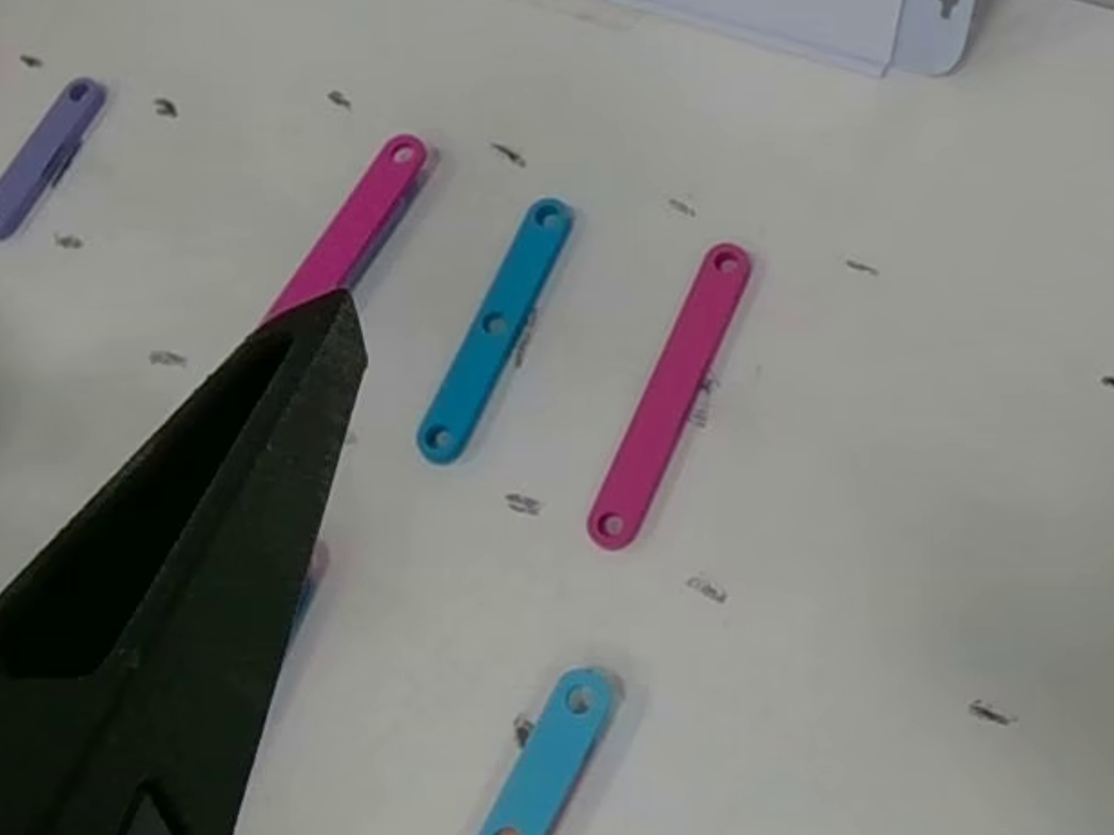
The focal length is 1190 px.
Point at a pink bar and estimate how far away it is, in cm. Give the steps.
Pixel: (632, 483)
Edge pixels: (604, 547), (735, 246)
Size in the image = sqrt((735 - 604)**2 + (547 - 246)**2) = 328 px
Physical size ~ 12.9 cm
Depth = focal length * physical size / size in the image = 1190 * 12.9 / 328 = 46.8 cm
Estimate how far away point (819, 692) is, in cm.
39.9
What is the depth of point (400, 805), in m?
0.40
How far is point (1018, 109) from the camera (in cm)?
48.5
